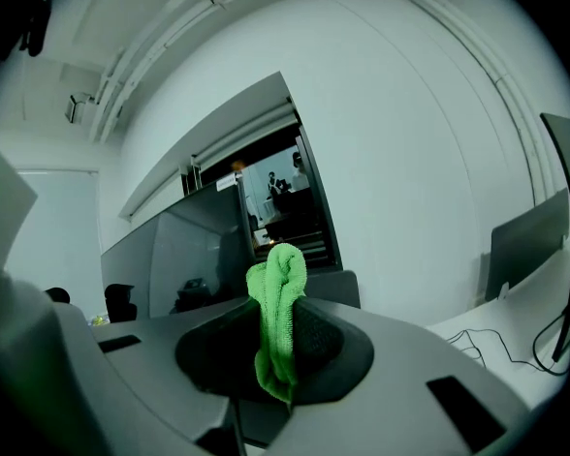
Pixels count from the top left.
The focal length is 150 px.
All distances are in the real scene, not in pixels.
Q1. How far from pixel <384, 119> is pixel <251, 90>?
A1. They're about 55 cm apart.

Q2. Give the pixel coordinates of a green cloth.
A2. <276, 282>

Q3. From this vantage point, how far off is pixel <361, 130>?
A3. 37 cm.

